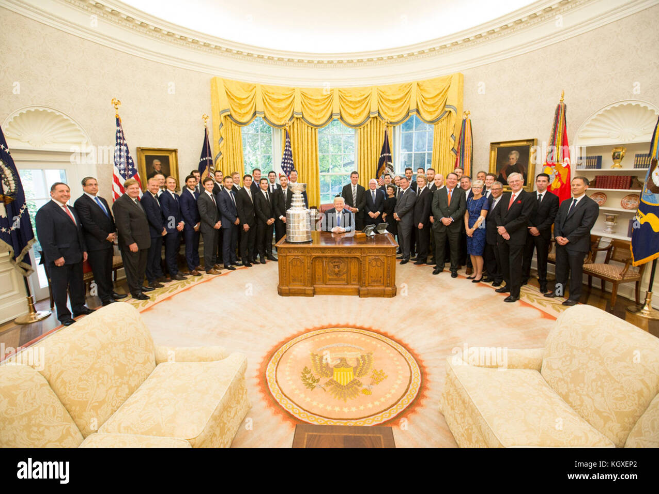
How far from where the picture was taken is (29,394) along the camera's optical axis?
161 centimetres

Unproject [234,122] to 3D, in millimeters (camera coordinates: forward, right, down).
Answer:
(8122, -2414, -3184)

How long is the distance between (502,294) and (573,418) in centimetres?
363

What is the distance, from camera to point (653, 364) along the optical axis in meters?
1.72

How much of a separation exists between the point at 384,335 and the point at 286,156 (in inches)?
247

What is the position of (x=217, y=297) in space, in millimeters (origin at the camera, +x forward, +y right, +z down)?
(5299, -1859, 847)

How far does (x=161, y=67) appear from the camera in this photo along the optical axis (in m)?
7.05

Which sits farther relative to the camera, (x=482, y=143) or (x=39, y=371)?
(x=482, y=143)

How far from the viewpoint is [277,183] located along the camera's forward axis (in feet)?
25.0

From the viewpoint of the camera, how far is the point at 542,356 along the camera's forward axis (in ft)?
8.24

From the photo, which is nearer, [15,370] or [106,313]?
[15,370]

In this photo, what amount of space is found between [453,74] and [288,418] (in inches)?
331

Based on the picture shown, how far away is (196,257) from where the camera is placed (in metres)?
6.55

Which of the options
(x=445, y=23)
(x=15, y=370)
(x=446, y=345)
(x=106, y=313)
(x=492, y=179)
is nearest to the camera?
(x=15, y=370)

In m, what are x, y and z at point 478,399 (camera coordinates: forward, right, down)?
(2.14, 0.99, 1.02)

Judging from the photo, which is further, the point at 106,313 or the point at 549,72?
the point at 549,72

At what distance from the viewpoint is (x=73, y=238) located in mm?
4349

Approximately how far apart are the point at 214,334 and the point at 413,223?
478 centimetres

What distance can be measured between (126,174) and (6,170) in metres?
1.98

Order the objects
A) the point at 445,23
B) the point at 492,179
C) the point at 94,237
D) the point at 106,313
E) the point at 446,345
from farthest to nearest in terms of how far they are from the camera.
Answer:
the point at 445,23, the point at 492,179, the point at 94,237, the point at 446,345, the point at 106,313

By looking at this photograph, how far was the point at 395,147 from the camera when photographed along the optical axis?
9264 mm

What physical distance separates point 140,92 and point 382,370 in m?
7.32

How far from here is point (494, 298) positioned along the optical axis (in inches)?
203
